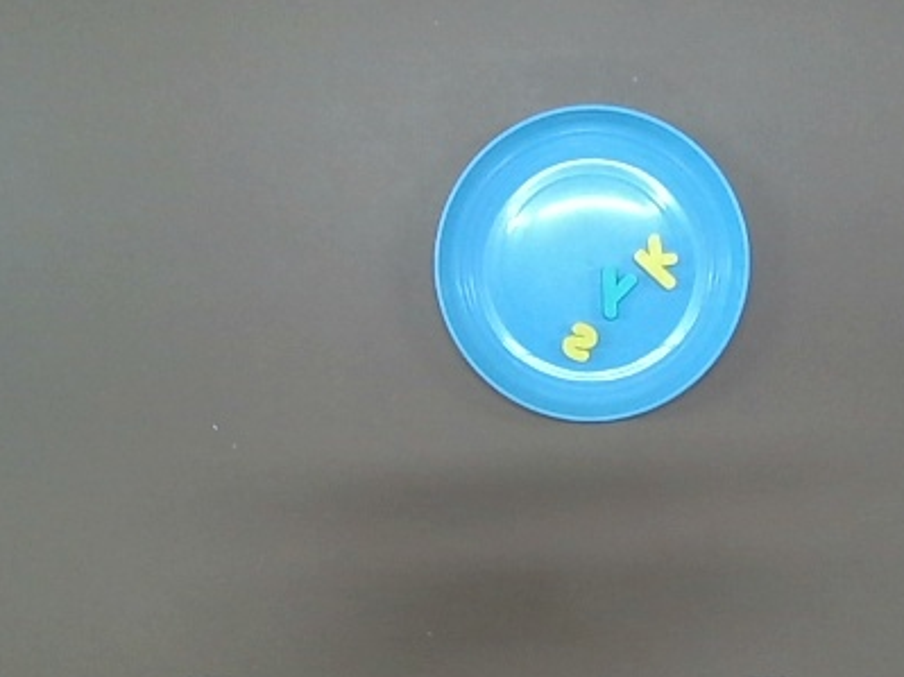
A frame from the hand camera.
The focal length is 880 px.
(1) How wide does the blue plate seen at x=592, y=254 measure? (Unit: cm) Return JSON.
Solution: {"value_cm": 20}
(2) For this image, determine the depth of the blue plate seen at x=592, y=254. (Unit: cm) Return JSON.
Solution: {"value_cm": 57}
